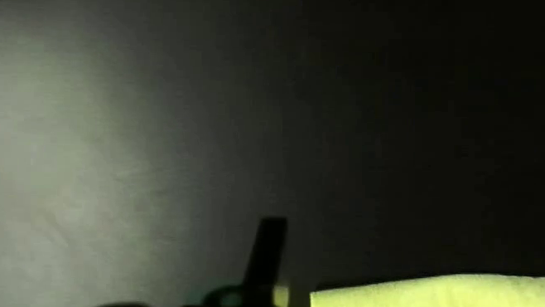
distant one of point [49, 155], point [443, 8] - Point [49, 155].
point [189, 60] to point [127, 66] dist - 4.9 centimeters.
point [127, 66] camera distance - 48.7 centimeters.
